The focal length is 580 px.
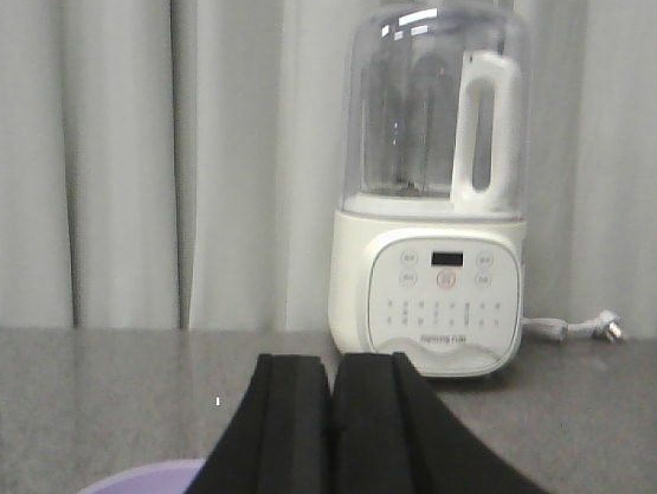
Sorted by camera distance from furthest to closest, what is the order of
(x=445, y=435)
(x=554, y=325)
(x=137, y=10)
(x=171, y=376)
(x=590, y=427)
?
(x=554, y=325) > (x=137, y=10) > (x=171, y=376) > (x=590, y=427) > (x=445, y=435)

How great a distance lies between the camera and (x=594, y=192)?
2.488 ft

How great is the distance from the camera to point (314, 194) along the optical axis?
730 millimetres

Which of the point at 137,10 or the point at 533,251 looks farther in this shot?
the point at 533,251

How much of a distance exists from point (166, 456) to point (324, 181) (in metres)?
0.38

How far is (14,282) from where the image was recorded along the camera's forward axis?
0.73 meters

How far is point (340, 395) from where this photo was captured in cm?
9.7

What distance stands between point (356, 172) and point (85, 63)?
35.4 centimetres

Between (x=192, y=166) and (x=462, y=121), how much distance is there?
33.7 cm

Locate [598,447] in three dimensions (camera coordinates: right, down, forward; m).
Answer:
(0.222, 0.165, 0.487)

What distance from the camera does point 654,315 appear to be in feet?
2.54

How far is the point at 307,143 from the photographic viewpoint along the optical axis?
0.72m

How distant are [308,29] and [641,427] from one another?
553 millimetres

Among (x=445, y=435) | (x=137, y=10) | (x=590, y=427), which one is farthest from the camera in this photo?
(x=137, y=10)

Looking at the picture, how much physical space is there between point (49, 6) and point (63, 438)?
0.50 m

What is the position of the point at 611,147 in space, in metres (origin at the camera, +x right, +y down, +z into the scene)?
(0.360, -0.127, 0.749)

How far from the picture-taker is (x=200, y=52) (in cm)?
69.8

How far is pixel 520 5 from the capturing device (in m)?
0.72

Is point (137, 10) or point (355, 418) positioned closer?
point (355, 418)

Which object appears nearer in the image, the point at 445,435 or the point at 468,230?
the point at 445,435

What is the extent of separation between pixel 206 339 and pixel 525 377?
37.0cm

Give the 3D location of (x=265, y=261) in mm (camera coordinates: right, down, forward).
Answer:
(-81, 18, 753)

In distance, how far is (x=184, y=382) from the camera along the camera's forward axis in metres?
0.59
